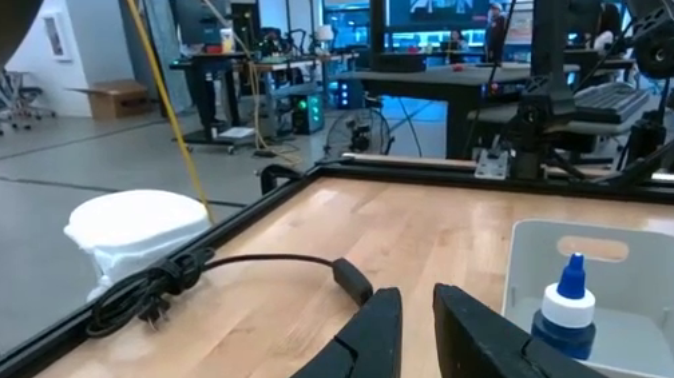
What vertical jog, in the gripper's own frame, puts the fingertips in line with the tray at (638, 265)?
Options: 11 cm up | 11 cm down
11 cm down
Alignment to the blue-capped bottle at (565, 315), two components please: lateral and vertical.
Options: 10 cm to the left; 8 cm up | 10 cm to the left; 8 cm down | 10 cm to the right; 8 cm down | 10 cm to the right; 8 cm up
10 cm to the right; 8 cm down
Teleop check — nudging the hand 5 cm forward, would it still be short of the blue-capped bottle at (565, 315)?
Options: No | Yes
Yes
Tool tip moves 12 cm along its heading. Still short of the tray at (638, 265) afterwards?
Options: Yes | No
Yes
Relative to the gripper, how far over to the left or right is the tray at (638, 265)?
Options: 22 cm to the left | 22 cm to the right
22 cm to the right
